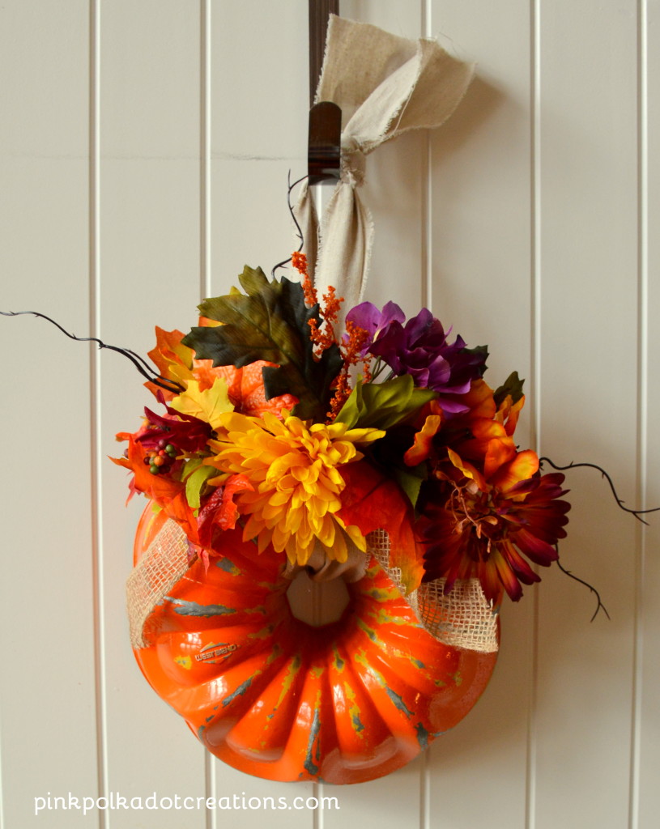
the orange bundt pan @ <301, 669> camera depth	58.5 centimetres
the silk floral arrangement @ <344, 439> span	29.0 centimetres
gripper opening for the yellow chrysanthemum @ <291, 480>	11.6 centimetres
